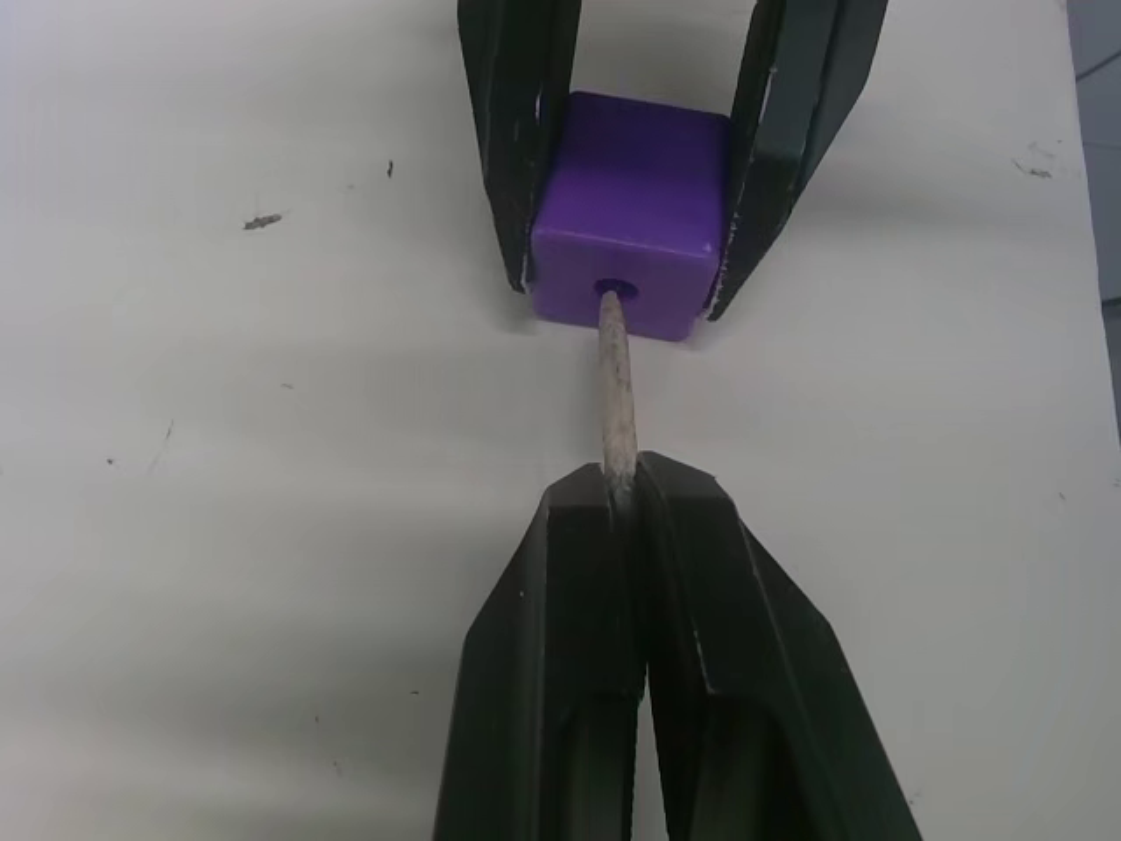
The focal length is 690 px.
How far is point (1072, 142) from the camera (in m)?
0.142
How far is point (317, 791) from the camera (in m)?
0.100
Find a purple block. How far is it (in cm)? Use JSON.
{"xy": [633, 209], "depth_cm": 10.6}
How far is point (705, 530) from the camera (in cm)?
7.1
